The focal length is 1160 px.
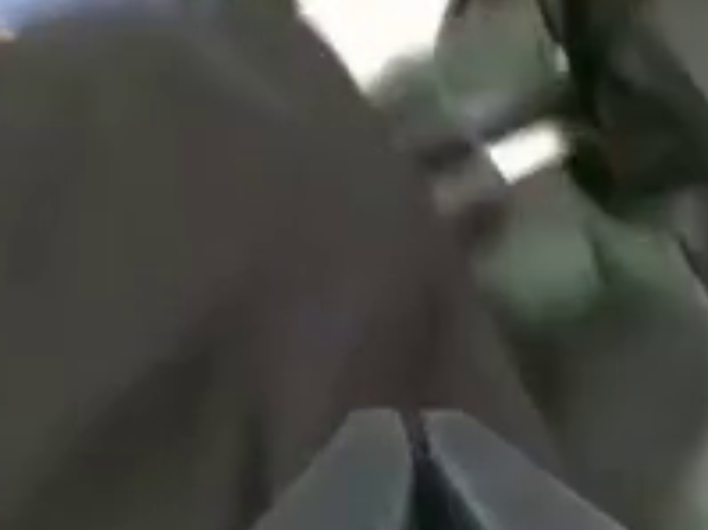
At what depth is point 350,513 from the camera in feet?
0.27

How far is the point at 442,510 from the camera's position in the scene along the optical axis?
0.09 meters

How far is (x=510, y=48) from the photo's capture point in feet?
0.85

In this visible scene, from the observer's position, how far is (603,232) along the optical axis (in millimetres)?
252

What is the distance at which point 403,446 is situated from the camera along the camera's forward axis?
96mm
